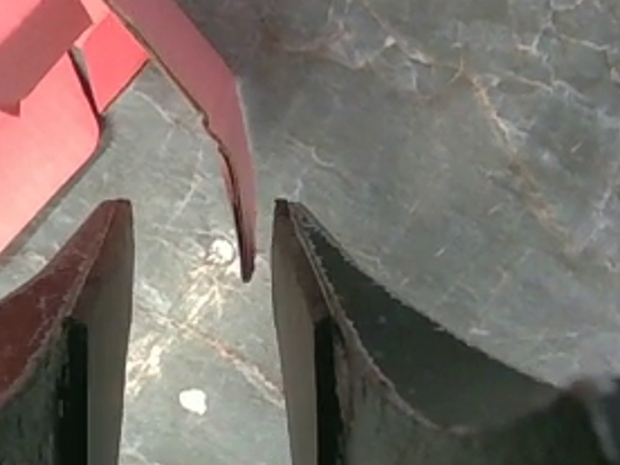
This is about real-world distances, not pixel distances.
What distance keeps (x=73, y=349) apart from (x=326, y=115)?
12.0cm

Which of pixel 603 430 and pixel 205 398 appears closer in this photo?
pixel 603 430

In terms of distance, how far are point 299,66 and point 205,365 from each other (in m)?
0.08

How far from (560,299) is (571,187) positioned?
0.090ft

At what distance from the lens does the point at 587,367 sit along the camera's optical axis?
8.69 inches

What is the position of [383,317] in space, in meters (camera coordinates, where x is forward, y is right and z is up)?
(0.098, 0.008, -0.009)

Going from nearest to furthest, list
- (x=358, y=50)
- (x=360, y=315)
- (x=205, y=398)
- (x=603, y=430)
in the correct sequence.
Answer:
1. (x=603, y=430)
2. (x=360, y=315)
3. (x=358, y=50)
4. (x=205, y=398)

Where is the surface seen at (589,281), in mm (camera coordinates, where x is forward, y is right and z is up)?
(213, 64, -11)

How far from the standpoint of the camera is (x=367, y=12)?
0.19m

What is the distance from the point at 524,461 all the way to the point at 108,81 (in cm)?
16.8

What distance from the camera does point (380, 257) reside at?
0.20m

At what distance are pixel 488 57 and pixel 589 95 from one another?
0.02 meters

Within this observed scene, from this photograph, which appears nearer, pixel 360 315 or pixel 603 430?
pixel 603 430

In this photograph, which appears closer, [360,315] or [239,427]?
[360,315]

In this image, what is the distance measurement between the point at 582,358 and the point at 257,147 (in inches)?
3.61

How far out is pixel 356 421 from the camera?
7.0cm

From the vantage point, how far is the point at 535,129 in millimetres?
200

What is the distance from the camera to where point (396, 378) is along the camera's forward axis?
0.08 meters

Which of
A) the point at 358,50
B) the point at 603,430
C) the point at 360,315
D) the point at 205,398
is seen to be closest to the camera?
the point at 603,430

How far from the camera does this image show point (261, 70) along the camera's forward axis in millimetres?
195

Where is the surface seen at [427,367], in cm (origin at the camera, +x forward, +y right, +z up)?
(8.4, 1.1, -1.2)

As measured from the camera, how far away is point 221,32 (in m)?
0.19

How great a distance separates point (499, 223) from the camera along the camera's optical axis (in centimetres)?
20.8
